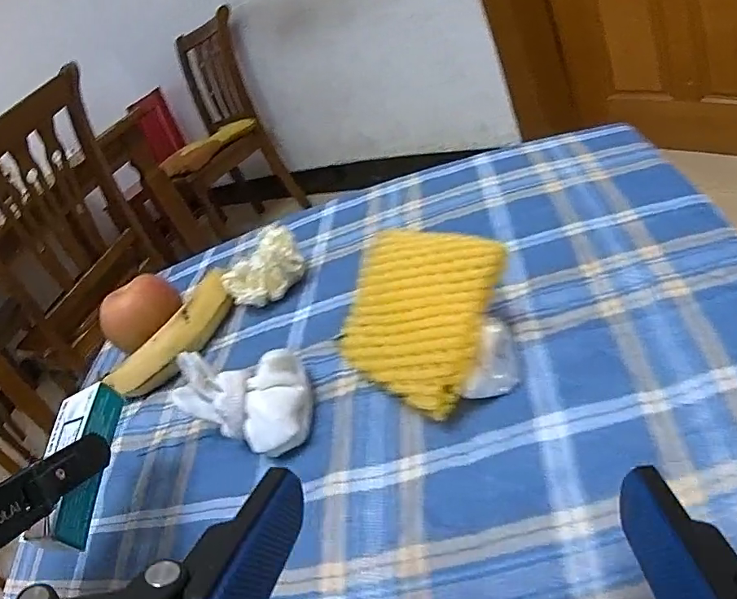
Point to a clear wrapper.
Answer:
(495, 368)

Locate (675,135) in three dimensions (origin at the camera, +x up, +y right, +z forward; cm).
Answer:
(54.1, 92.6, 128.6)

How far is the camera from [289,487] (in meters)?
0.107

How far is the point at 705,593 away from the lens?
0.056 meters

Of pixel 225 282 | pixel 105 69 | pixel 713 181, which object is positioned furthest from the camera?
pixel 105 69

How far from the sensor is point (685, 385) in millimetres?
185

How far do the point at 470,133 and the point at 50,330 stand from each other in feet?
4.317

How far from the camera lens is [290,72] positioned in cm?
172.9

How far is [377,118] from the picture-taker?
1.686 meters

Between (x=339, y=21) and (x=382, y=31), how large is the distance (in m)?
0.164

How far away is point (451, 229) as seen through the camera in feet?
1.195

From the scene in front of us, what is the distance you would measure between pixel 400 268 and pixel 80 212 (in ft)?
3.483

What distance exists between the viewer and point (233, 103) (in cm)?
184.4

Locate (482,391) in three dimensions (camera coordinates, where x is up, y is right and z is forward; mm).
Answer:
(-42, 52, 222)

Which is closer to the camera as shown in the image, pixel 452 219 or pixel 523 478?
pixel 523 478

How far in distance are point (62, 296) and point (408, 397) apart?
3.527 feet

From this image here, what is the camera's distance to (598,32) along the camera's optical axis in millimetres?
1252

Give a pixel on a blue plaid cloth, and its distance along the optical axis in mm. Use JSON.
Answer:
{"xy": [581, 429], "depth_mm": 194}

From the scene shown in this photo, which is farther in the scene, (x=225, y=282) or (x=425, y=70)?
(x=425, y=70)
